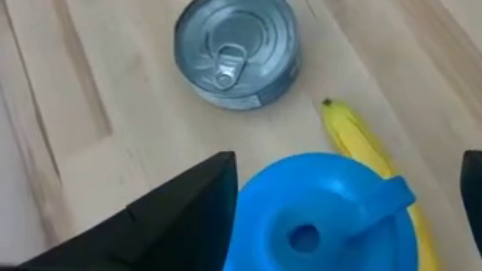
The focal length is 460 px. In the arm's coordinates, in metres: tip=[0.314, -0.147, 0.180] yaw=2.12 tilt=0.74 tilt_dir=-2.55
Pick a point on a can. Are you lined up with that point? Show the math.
Can: at (236, 32)
Spot straight below the gripper: (351, 176)
Offset right in the picture ~ -0.069 m
Offset up in the picture ~ 0.129 m
Picture right, in the arm's axes = (cos(yaw), sin(yaw)) = (cos(2.12), sin(2.12)) = (-0.522, 0.853)
Picture up, in the arm's axes = (-sin(yaw), cos(yaw)) = (-0.853, -0.522)
Move = offset right * picture right + offset up * picture up = -0.069 * (-0.522, 0.853) + 0.129 * (-0.853, -0.522) = (-0.074, -0.126) m
Target = tip + move = (0.314, -0.147) + (-0.074, -0.126) = (0.240, -0.273) m
Distance to move = sqrt((-0.074)**2 + (-0.126)**2) = 0.146 m
Lined up (within 0.02 m)? 0.146 >= 0.02, so no
